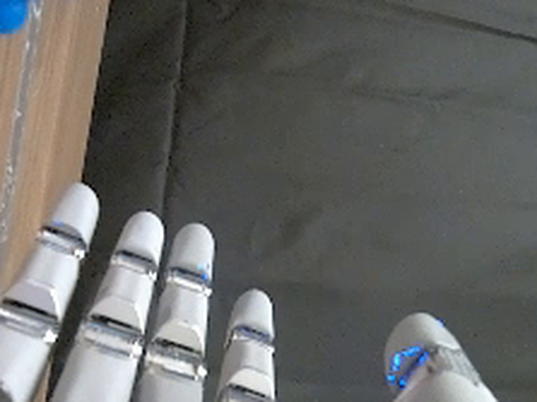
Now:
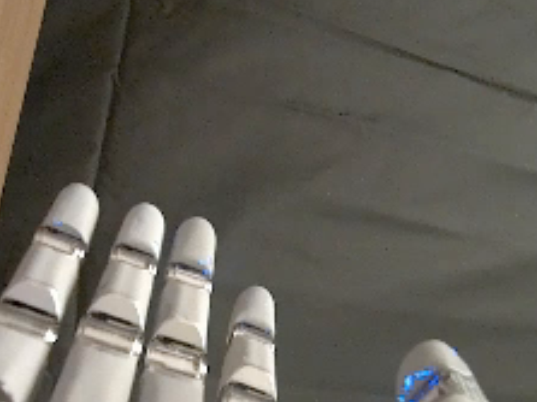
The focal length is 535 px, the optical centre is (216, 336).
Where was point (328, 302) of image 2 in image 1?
[412, 292]
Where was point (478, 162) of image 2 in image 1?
out of view
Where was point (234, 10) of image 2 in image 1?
[292, 4]
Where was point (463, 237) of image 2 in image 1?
out of view
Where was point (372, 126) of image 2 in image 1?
[443, 105]
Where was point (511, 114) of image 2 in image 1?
out of view
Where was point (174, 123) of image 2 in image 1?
[240, 125]
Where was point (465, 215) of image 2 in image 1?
out of view
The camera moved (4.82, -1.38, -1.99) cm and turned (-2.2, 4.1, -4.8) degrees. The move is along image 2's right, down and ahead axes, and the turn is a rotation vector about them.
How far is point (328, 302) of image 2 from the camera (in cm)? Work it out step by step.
Match in image 1: (412, 292)
Lens distortion: small
Corrected for the turn = (412, 292) rotated by (2.2, -4.1, 4.8) degrees = (374, 287)
Shift in x = 374 - 328 = 46 px
Pixels from centre = 374 - 216 = 158 px
Depth = (focal length · move right - pixels from centre · move ahead) / shift = (535 · 4.82 - 158 · (-1.99)) / 46 = (2578.7 - (-314.42)) / 46 = 2893.12 / 46 = 62.9 cm
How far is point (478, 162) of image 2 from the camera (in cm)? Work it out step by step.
Match in image 1: out of view, so can't triangulate
Estimated depth ≈ 64.9 cm
